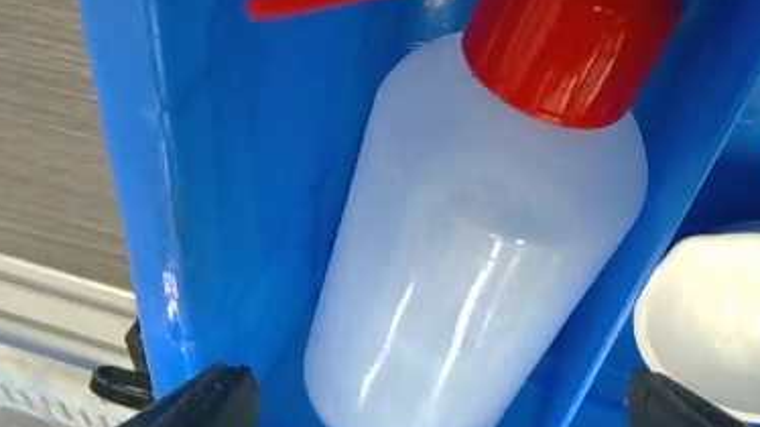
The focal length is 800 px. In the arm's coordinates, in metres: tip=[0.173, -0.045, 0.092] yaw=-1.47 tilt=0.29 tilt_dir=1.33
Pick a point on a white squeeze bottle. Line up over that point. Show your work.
White squeeze bottle: pixel (466, 285)
Where the gripper would land: (458, 333)
Error right in the image ≈ 0.001 m
Error up in the image ≈ 0.013 m
Image right, in the arm's axes = (cos(yaw), sin(yaw)) = (cos(-1.47), sin(-1.47)) = (0.101, -0.995)
Image up, in the arm's axes = (-sin(yaw), cos(yaw)) = (0.995, 0.101)
Move = error right × image right + error up × image up = 0.001 × (0.101, -0.995) + 0.013 × (0.995, 0.101) = (0.013, 0.000) m
Target = tip + move = (0.173, -0.045) + (0.013, 0.000) = (0.186, -0.045) m
Length of the move = √(0.013² + 0.000²) = 0.013 m
Lined up to begin with (within 0.02 m)? 0.013 < 0.02, so yes
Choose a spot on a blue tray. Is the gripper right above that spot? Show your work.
Blue tray: pixel (141, 100)
Where the gripper would land: (458, 333)
Error right in the image ≈ -0.045 m
Error up in the image ≈ 0.054 m
Image right, in the arm's axes = (cos(yaw), sin(yaw)) = (cos(-1.47), sin(-1.47)) = (0.101, -0.995)
Image up, in the arm's axes = (-sin(yaw), cos(yaw)) = (0.995, 0.101)
Move = error right × image right + error up × image up = -0.045 × (0.101, -0.995) + 0.054 × (0.995, 0.101) = (0.049, 0.050) m
Target = tip + move = (0.173, -0.045) + (0.049, 0.050) = (0.222, 0.005) m
Length of the move = √(0.049² + 0.050²) = 0.070 m
Lined up (within 0.02 m)? 0.070 ≥ 0.02, so no
